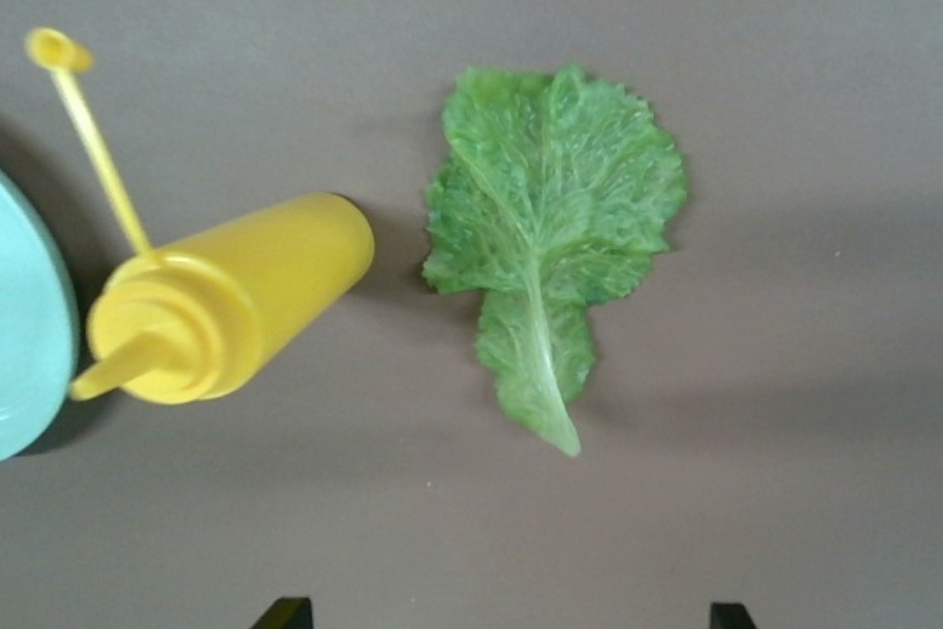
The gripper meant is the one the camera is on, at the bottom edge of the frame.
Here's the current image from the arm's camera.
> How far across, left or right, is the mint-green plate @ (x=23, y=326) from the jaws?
26.8 centimetres to the left
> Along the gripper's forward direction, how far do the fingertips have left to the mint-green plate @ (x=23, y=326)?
about 19.6 centimetres
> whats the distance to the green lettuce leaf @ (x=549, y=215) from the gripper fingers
about 18.8 centimetres
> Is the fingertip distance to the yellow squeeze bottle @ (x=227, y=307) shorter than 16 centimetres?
yes
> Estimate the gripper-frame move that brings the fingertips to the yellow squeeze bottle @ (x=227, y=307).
8.6 centimetres to the left; 7.4 centimetres up; 4.1 centimetres forward
